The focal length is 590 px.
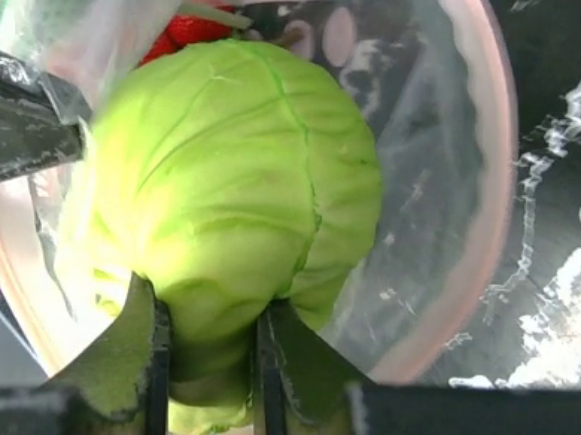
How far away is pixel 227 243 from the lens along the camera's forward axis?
0.109 meters

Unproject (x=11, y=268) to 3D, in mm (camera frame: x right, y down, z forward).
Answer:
(-82, 15, 165)

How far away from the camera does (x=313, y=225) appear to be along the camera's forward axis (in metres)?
0.117

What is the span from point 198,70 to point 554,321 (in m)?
0.216

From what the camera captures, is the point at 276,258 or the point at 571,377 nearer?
the point at 276,258

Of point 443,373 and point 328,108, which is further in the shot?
point 443,373

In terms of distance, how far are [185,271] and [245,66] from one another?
0.158 ft

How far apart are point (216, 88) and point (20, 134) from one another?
4.8 cm

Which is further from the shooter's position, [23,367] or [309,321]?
[23,367]

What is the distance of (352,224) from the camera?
0.122 meters

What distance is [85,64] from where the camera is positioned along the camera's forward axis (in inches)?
5.21

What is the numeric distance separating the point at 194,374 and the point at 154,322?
0.017 meters

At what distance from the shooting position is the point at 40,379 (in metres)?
0.514

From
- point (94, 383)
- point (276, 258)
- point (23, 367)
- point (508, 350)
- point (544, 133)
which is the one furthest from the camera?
point (23, 367)

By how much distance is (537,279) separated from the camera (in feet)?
0.903

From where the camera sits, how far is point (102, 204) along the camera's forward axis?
0.129m

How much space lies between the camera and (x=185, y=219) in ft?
0.365

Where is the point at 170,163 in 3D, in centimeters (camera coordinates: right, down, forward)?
(-2.4, -1.1, 11.7)

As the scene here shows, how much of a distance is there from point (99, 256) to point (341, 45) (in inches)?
8.04

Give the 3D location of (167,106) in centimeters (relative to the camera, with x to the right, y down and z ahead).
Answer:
(-2.6, -2.4, 12.3)

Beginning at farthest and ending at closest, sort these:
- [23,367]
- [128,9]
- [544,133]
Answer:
[23,367] > [544,133] > [128,9]

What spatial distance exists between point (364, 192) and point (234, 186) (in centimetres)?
2.8

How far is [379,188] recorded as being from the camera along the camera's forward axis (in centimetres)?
12.9
